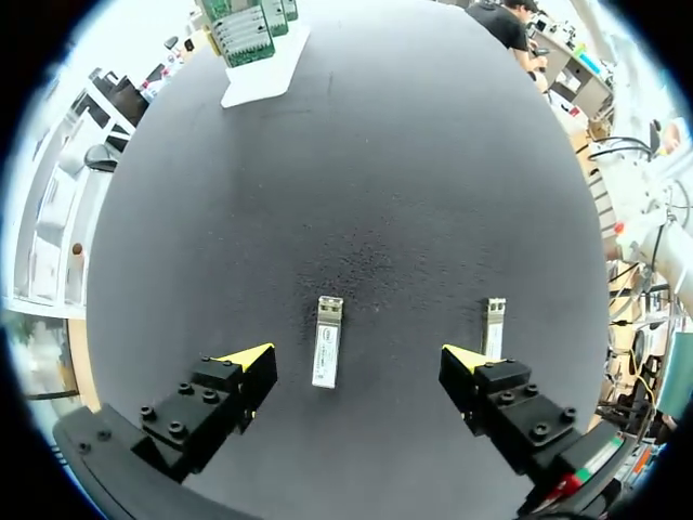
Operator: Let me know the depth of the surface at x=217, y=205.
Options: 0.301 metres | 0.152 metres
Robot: 0.152 metres
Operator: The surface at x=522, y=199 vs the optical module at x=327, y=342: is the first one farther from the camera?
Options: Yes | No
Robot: Yes
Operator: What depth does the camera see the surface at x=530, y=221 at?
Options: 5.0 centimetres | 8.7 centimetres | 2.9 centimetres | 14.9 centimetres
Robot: 14.9 centimetres
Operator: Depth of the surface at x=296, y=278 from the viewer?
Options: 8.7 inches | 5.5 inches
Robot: 5.5 inches
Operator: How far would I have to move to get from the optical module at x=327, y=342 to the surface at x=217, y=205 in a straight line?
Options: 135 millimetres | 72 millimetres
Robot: 135 millimetres
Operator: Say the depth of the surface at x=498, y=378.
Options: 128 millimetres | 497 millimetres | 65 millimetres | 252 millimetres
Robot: 65 millimetres
